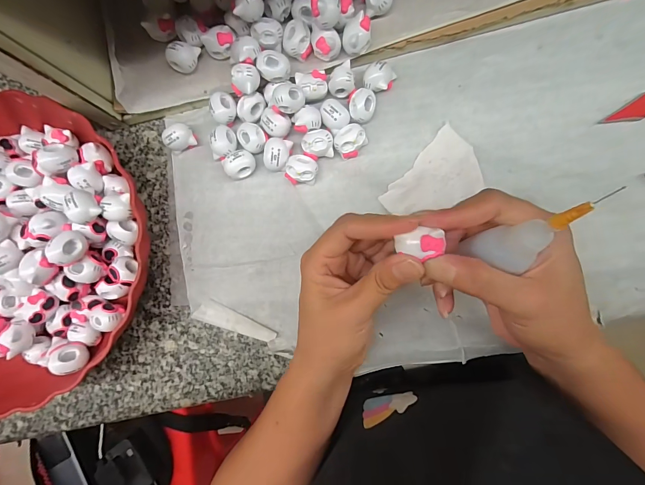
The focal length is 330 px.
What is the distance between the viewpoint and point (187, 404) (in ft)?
0.91

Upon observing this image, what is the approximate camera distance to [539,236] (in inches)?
5.76

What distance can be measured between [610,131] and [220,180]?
0.30m

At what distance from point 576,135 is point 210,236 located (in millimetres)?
297

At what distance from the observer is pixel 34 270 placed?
0.775 ft

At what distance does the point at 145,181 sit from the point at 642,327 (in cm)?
136.3

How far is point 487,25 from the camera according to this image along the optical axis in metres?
0.25

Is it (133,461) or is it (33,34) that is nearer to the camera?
(33,34)

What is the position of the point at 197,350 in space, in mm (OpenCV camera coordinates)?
(-105, 90, 279)

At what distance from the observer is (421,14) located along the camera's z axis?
255 mm

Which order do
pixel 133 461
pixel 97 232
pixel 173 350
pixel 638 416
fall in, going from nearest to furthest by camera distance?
pixel 638 416
pixel 97 232
pixel 173 350
pixel 133 461

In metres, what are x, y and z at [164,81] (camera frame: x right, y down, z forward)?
(-0.129, -0.131, 0.267)

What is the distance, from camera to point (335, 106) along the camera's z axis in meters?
0.25

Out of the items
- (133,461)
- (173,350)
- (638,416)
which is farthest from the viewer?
(133,461)

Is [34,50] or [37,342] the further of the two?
[37,342]

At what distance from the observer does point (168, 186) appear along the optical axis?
286 mm

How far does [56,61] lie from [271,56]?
14.4cm

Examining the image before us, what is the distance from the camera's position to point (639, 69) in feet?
0.82

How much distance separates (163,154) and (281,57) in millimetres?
132

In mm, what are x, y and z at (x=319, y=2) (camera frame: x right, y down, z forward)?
(-2, -163, 223)

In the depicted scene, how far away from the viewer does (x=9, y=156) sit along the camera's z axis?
277 millimetres

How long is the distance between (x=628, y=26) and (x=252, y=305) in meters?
0.36

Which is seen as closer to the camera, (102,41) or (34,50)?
(34,50)
